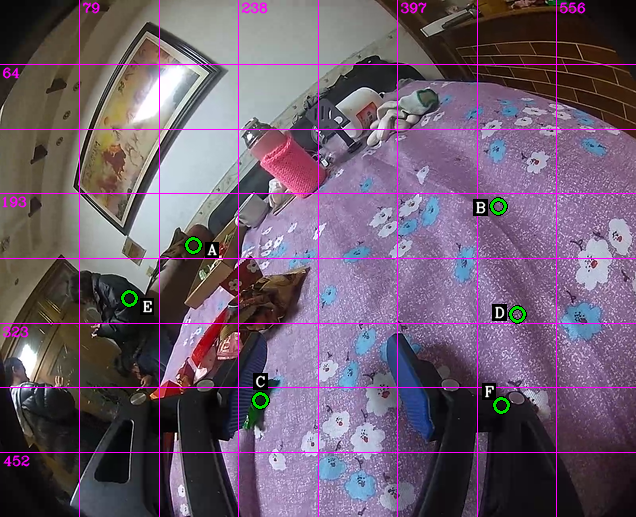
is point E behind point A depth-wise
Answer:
no
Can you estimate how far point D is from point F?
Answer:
approximately 48 mm
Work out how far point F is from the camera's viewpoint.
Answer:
approximately 59 mm
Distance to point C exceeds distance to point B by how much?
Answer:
approximately 64 mm
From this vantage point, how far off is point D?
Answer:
approximately 88 mm
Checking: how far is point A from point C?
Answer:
approximately 1797 mm
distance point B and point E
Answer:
approximately 1508 mm
